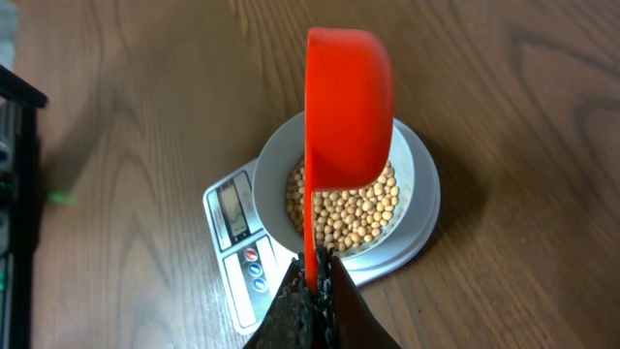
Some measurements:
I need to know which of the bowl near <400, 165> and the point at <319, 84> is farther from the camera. The bowl near <400, 165>
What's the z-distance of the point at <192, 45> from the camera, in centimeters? ~46.0 centimeters
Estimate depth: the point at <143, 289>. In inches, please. ~13.5 inches
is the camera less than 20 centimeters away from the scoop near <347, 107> Yes
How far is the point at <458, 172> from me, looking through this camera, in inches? ~11.0 inches
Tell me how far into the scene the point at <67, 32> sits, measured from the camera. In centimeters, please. ~59.4 centimeters
